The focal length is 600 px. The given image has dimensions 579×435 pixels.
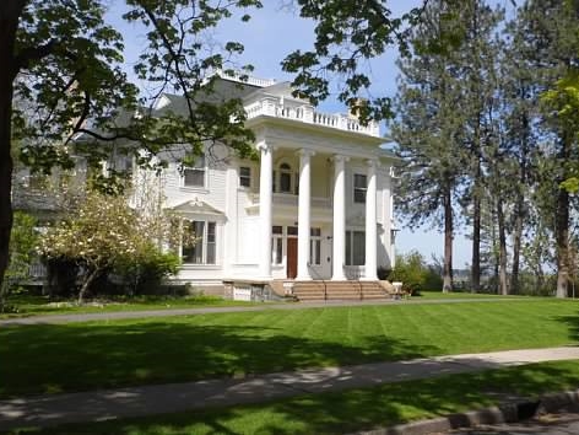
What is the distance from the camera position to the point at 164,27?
1035 centimetres

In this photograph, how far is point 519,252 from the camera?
137 feet

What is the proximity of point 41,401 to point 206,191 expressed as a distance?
22370 mm

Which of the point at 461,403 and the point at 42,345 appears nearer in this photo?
the point at 461,403

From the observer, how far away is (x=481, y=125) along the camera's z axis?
132 ft

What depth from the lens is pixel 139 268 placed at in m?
25.8

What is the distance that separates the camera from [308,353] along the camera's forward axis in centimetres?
1165

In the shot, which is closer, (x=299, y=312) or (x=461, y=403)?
(x=461, y=403)

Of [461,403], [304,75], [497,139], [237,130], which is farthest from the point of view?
[497,139]

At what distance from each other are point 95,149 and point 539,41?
35507 mm

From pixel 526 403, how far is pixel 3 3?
299 inches

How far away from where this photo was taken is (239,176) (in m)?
31.0

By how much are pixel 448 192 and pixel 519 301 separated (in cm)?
1609

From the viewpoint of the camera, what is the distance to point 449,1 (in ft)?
28.9

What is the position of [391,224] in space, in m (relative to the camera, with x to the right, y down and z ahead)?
(6.35, 0.42, 37.22)

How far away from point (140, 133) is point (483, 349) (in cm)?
821

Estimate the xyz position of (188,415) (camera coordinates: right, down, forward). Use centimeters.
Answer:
(-115, 226, 695)

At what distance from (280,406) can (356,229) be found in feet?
89.5

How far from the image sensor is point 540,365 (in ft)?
35.3

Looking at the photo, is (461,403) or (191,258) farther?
(191,258)

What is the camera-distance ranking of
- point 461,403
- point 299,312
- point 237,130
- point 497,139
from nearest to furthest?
point 461,403, point 237,130, point 299,312, point 497,139

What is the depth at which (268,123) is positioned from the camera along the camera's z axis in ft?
93.7

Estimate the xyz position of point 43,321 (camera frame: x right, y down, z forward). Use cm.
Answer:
(-670, 283, 1680)
